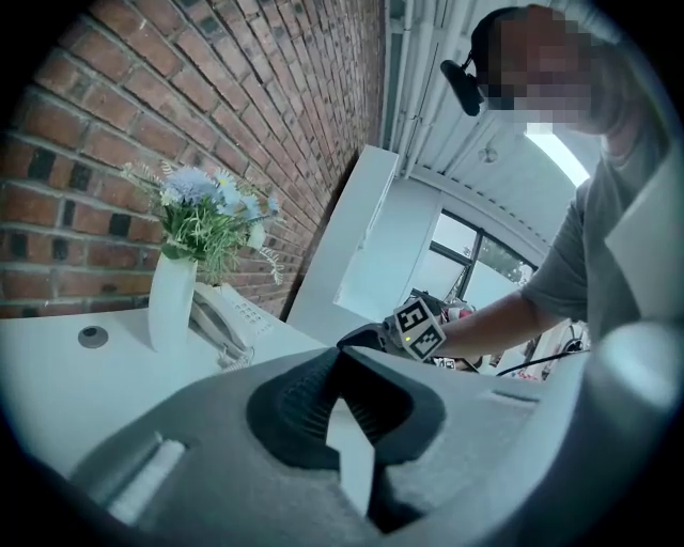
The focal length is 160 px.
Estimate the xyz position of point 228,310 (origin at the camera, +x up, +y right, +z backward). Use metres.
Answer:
(-0.088, -0.245, -0.302)

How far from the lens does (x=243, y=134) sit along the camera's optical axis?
309 mm

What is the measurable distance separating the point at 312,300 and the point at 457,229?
273.9cm

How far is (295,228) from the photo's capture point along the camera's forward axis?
816mm

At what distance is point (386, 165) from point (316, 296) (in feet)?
3.442

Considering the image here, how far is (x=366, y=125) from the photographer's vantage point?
1.008 metres

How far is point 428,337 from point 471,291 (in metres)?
2.996

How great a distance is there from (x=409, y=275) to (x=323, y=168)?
6.430 feet

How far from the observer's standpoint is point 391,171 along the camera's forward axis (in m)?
1.022

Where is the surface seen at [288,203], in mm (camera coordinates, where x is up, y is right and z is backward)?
(290, -233, -658)

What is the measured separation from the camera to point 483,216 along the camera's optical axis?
2.131 m

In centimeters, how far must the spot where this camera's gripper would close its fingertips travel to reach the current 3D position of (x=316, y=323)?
102.0

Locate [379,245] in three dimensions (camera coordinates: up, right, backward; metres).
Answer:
(0.364, 0.567, -2.328)

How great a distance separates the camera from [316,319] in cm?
106.4

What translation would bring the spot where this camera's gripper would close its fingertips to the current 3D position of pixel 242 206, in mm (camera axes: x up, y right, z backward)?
(135, -137, -73)

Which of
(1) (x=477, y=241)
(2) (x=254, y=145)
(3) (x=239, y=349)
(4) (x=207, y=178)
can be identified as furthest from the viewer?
(1) (x=477, y=241)

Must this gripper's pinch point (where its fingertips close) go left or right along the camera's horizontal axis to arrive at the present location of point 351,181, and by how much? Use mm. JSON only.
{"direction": "right", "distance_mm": 59}

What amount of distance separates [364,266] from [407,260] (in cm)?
64.3

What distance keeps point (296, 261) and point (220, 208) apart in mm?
867

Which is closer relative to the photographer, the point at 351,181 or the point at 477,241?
the point at 351,181

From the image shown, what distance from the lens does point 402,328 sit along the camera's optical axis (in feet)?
0.864

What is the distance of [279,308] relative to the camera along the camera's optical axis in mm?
1055

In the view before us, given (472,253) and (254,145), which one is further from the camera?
(472,253)

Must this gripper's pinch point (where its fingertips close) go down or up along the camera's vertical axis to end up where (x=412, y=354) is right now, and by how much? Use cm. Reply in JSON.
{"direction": "down", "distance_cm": 8.7}

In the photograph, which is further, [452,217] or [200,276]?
[452,217]

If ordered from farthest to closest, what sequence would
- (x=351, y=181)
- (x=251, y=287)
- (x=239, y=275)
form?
(x=351, y=181), (x=251, y=287), (x=239, y=275)

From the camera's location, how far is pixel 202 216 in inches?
5.79
